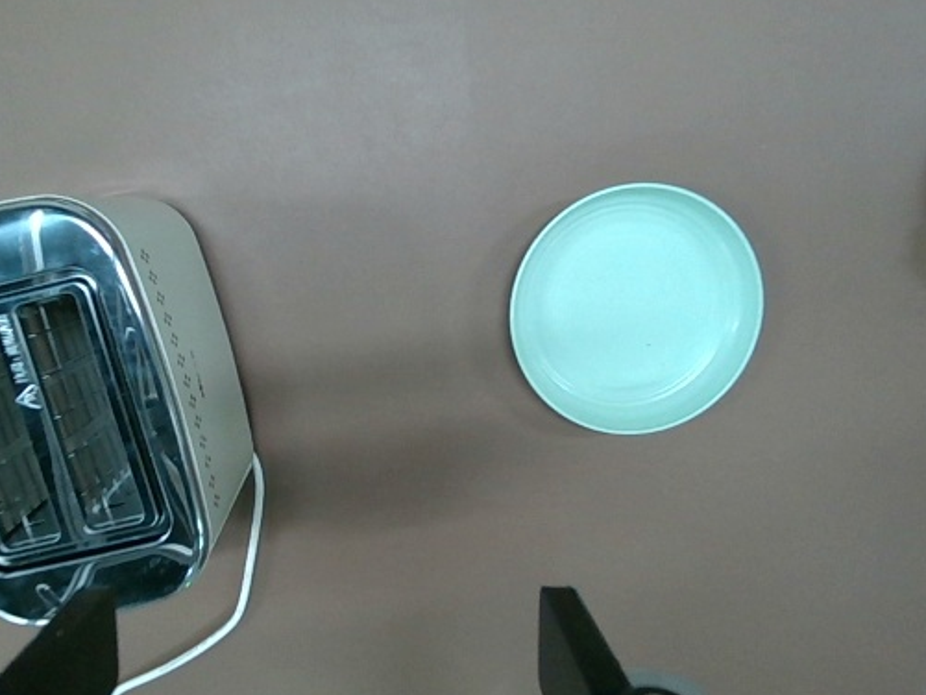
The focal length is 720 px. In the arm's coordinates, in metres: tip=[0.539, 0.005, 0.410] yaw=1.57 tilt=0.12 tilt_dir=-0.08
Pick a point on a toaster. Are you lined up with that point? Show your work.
Toaster: at (56, 342)
Spot straight below the gripper: (367, 297)
Offset right in the picture ≈ -0.180 m
Offset up in the picture ≈ 0.004 m
Picture right, in the arm's axes = (cos(yaw), sin(yaw)) = (cos(1.57), sin(1.57)) = (0.001, 1.000)
Picture up, in the arm's axes = (-sin(yaw), cos(yaw)) = (-1.000, 0.001)
Move = offset right × picture right + offset up × picture up = -0.180 × (0.001, 1.000) + 0.004 × (-1.000, 0.001) = (-0.004, -0.180) m
Target = tip + move = (0.539, 0.005) + (-0.004, -0.180) = (0.535, -0.175) m
Length of the move = √((-0.004)² + (-0.180)²) = 0.180 m
Lined up (within 0.02 m)? 0.180 ≥ 0.02, so no
